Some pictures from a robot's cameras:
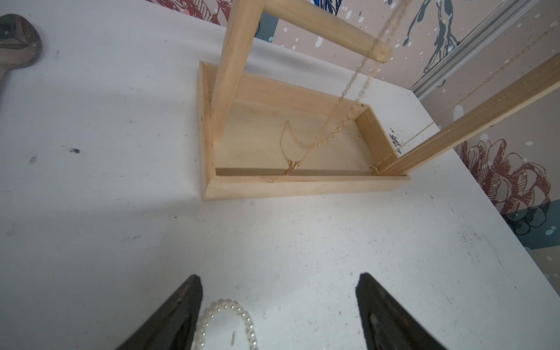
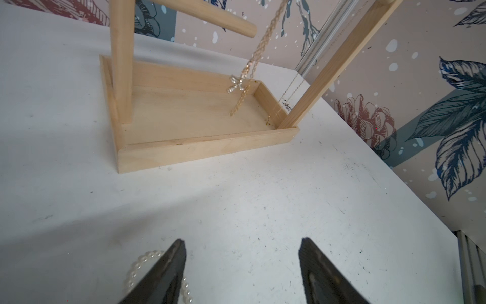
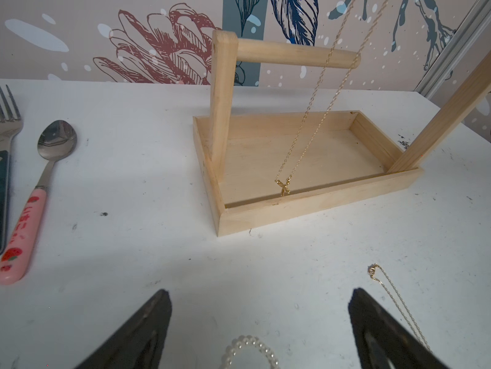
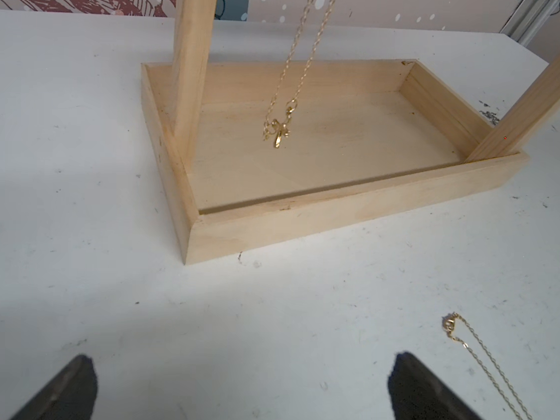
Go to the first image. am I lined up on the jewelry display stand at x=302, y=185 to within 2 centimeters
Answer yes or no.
no
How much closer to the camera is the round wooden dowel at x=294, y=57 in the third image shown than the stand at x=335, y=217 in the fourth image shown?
5.1 centimeters
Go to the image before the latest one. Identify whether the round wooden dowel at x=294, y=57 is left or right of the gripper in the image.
right
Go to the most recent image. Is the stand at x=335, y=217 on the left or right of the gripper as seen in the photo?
right
